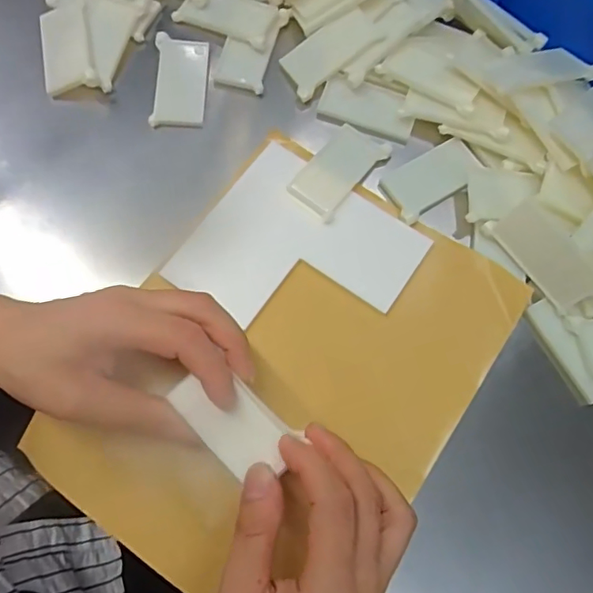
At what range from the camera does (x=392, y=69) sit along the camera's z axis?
1.288 feet

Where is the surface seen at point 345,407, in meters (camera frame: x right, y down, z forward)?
(0.030, 0.068, 0.331)

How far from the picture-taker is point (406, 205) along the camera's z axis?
37.2 cm

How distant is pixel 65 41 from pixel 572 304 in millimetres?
390

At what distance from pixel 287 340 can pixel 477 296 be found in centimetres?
12.5

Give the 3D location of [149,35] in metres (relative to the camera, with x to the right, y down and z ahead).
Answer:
(-0.113, -0.199, 0.412)

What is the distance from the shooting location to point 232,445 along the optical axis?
277mm

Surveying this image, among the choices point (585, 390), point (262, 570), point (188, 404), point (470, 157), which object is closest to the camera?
point (262, 570)

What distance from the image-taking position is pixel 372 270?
0.379 meters

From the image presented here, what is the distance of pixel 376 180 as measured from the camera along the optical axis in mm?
384

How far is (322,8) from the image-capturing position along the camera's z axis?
1.300ft

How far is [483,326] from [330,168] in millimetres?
146

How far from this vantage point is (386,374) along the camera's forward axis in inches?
13.24

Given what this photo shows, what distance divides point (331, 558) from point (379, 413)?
109 millimetres

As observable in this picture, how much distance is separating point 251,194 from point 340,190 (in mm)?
61

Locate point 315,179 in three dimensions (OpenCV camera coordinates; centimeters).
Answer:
(1.3, -8.0, 36.8)

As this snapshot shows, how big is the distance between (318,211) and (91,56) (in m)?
0.190

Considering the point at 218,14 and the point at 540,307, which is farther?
the point at 218,14

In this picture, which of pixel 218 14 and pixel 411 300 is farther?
pixel 218 14

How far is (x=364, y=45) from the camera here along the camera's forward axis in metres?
0.392

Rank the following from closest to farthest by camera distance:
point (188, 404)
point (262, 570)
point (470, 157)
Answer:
point (262, 570) < point (188, 404) < point (470, 157)

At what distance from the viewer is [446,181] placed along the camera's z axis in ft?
1.239
